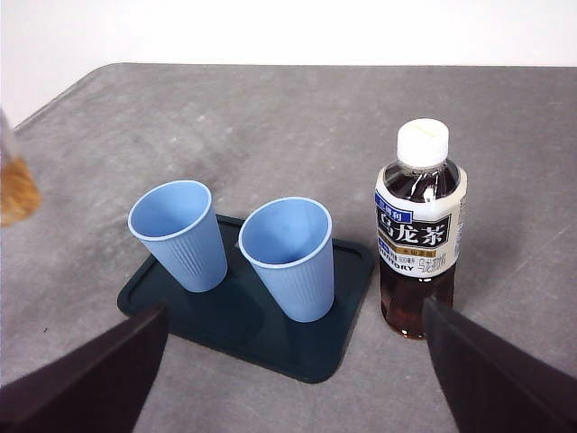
Estimate the distance between the camera and the spot at pixel 96,353. (in millimeters)
89
What depth does the camera see the spot at pixel 81,254 at, in millimeters?
534
Is the held bottle located at 13,185 more remote from the camera than the spot at pixel 280,166? (Y/N)
N.
